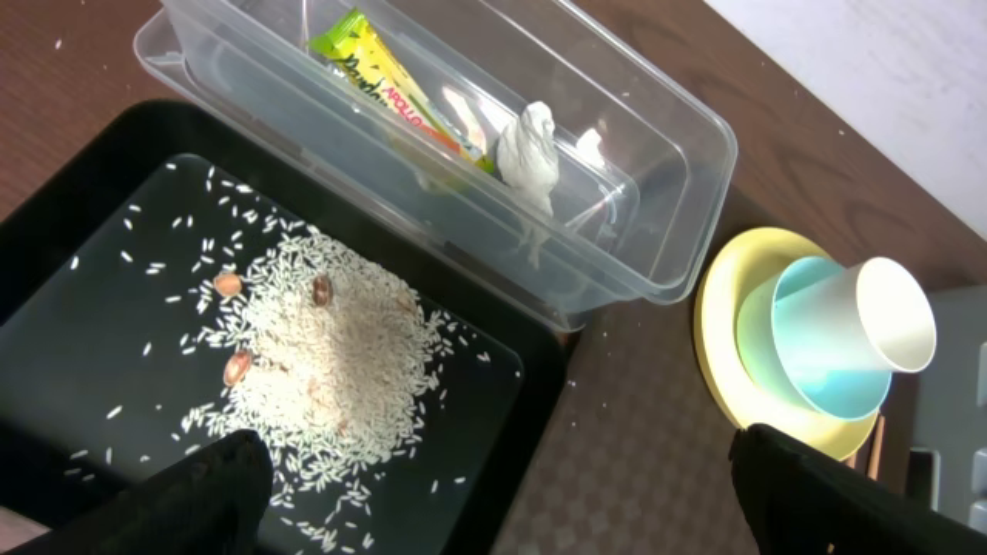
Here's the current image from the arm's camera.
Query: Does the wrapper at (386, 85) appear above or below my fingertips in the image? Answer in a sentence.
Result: The wrapper at (386, 85) appears above the fingertips in the image.
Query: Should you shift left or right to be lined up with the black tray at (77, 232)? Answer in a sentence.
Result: To bring the tool in line with the black tray at (77, 232), nudge it left.
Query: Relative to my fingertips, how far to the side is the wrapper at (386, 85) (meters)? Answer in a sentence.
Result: Laterally, the wrapper at (386, 85) lies away from the gripper tips by 0.07 meters left.
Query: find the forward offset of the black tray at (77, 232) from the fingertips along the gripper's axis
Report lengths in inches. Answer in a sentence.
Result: Moving straight along its axis, the tool tip reaches the level of the black tray at (77, 232) after 7 inches.
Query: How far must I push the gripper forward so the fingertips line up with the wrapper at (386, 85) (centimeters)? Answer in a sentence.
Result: Along where the gripper points, the separation between its tips and the wrapper at (386, 85) is 27 centimeters.
